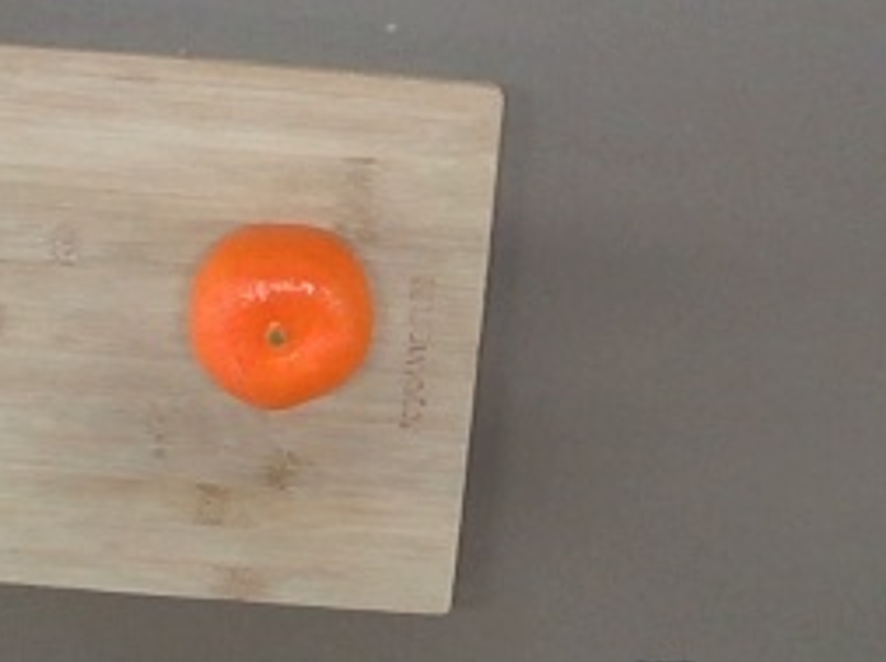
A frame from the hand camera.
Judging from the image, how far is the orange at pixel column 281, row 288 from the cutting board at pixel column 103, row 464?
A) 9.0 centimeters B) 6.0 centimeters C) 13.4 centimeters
C
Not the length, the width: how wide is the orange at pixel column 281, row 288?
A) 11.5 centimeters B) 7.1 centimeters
B
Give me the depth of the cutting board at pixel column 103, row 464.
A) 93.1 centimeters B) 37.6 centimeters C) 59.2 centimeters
C
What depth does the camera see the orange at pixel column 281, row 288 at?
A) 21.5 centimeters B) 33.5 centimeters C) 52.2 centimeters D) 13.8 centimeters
C
